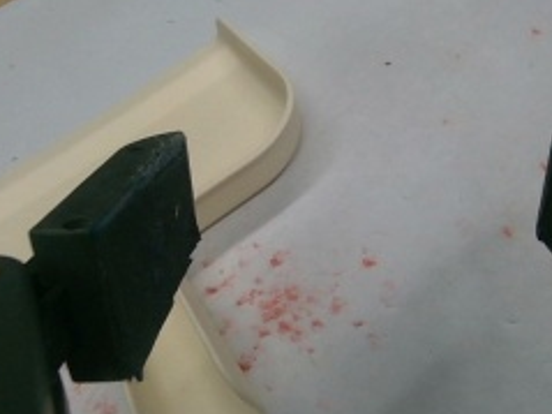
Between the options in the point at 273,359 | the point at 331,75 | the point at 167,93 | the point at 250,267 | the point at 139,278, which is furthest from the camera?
the point at 167,93

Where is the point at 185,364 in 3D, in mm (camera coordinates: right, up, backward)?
(-28, -50, -165)

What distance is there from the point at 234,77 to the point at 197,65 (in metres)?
0.02

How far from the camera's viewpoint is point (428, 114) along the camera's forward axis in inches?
7.52

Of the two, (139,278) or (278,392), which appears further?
(278,392)

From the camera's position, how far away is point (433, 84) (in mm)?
200

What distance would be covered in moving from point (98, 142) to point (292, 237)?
117mm

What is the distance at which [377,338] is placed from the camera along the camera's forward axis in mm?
149

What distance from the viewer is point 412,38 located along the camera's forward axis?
220mm

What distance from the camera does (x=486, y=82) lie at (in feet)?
0.63

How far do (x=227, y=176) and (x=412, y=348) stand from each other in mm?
85

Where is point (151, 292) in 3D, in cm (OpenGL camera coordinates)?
(-2.2, -1.5, -9.2)

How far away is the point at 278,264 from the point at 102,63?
6.97 inches

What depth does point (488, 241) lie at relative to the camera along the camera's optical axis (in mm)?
154

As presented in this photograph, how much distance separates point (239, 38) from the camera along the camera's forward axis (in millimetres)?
227

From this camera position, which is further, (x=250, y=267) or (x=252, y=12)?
(x=252, y=12)

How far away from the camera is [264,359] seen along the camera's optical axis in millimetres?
158

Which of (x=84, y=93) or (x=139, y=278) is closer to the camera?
(x=139, y=278)

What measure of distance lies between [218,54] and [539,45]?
14.8cm

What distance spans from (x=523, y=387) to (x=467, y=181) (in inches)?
2.77

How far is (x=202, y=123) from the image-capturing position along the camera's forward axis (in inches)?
9.03

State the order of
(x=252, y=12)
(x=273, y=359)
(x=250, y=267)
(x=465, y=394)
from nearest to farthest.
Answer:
(x=465, y=394) < (x=273, y=359) < (x=250, y=267) < (x=252, y=12)

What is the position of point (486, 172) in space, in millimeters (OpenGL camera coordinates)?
(74, 12, -168)
